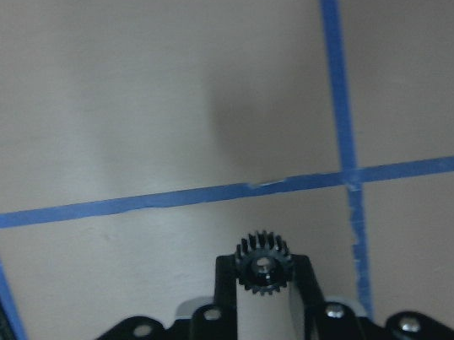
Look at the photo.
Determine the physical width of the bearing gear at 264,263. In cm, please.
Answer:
Roughly 2.1 cm.
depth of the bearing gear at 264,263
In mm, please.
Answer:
Roughly 153 mm.
